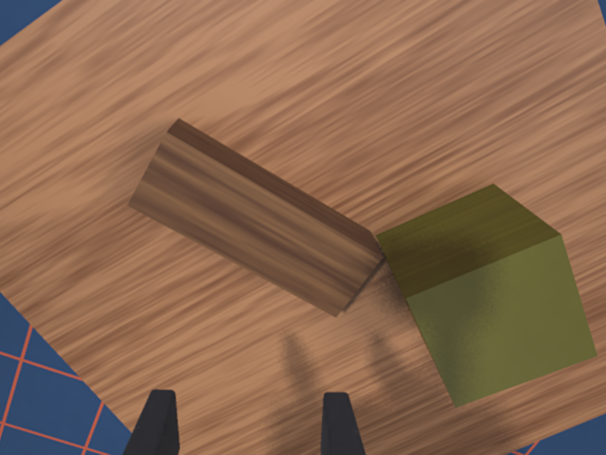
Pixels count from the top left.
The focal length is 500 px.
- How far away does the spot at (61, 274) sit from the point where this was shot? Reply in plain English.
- From the lens, the spot at (61, 274) is about 25.6 centimetres away.
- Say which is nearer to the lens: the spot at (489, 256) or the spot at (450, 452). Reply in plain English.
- Comparing the spot at (489, 256) with the spot at (450, 452), the nearer to the camera is the spot at (489, 256).
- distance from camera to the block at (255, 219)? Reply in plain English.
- The block at (255, 219) lies at roughly 21.8 centimetres from the camera.
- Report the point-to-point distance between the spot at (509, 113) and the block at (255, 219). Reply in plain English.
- The segment joining the spot at (509, 113) and the block at (255, 219) has a length of 12.7 centimetres.
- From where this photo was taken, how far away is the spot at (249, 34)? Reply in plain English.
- In camera coordinates, the spot at (249, 34) has a depth of 21.7 centimetres.
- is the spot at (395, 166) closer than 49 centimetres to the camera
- Yes.
